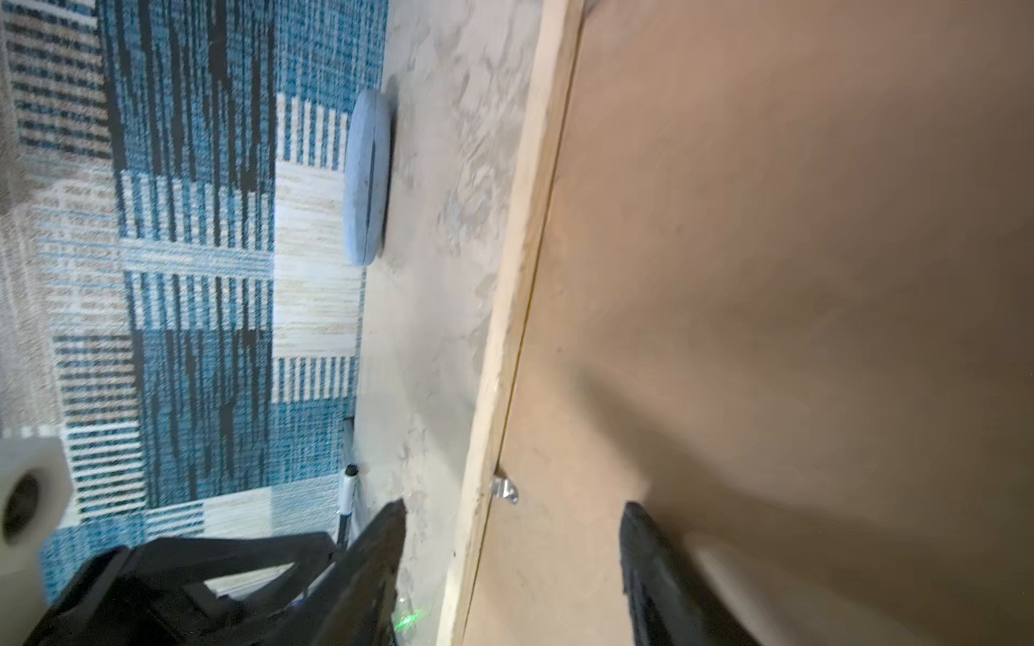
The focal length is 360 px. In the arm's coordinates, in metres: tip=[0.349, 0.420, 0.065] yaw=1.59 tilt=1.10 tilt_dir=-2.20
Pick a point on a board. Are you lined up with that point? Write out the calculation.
Board: at (784, 280)
Where the gripper would land, going straight down: (601, 498)
Gap right in the picture ≈ 0.053 m
Gap up in the picture ≈ 0.055 m
Picture right, in the arm's axes = (cos(yaw), sin(yaw)) = (cos(1.59), sin(1.59)) = (-0.019, 1.000)
Picture up, in the arm's axes = (-sin(yaw), cos(yaw)) = (-1.000, -0.019)
Move = gap right × picture right + gap up × picture up = 0.053 × (-0.019, 1.000) + 0.055 × (-1.000, -0.019) = (-0.056, 0.052) m
Goal = tip + move = (0.349, 0.420) + (-0.056, 0.052) = (0.293, 0.472) m
Length of the move = √((-0.056)² + 0.052²) = 0.076 m
Lined up (within 0.02 m)? 0.076 ≥ 0.02, so no
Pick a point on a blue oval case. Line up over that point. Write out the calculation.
Blue oval case: at (367, 179)
Where the gripper would land, going straight down: (601, 498)
Gap right in the picture ≈ -0.271 m
Gap up in the picture ≈ 0.200 m
Picture right, in the arm's axes = (cos(yaw), sin(yaw)) = (cos(1.59), sin(1.59)) = (-0.019, 1.000)
Picture up, in the arm's axes = (-sin(yaw), cos(yaw)) = (-1.000, -0.019)
Move = gap right × picture right + gap up × picture up = -0.271 × (-0.019, 1.000) + 0.200 × (-1.000, -0.019) = (-0.195, -0.275) m
Goal = tip + move = (0.349, 0.420) + (-0.195, -0.275) = (0.154, 0.145) m
Length of the move = √((-0.195)² + (-0.275)²) = 0.337 m
Lined up to begin with (within 0.02 m)? 0.337 ≥ 0.02, so no
